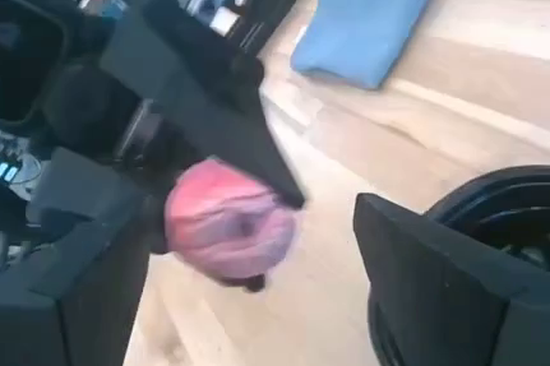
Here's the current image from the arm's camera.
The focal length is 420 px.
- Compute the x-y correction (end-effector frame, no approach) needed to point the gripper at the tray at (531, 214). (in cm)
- Right: 16.8 centimeters, down: 6.7 centimeters.
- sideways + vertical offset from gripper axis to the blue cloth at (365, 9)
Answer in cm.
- Right: 13.6 centimeters, up: 3.5 centimeters.
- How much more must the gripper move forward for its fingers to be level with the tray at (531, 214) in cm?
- Around 11.4 centimeters.
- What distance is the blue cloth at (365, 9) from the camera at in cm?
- Around 43.2 centimeters.
